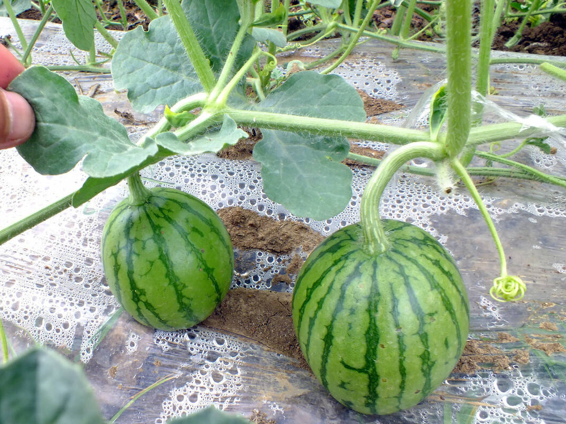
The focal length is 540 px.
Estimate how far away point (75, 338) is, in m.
0.293
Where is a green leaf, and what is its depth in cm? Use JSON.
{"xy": [73, 130], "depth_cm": 20.5}
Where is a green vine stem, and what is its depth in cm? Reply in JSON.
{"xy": [504, 280], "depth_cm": 20.7}
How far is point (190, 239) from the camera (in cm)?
26.9
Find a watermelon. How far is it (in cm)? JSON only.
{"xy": [380, 316], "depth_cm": 22.2}
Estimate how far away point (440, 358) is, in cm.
22.5
